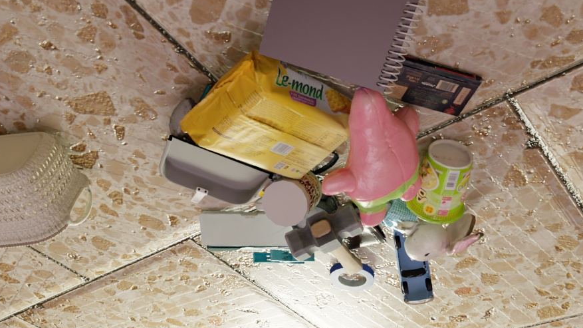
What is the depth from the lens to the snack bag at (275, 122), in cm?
86.3
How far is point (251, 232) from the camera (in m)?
1.137
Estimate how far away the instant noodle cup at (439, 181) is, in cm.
96.6
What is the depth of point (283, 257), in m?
1.167
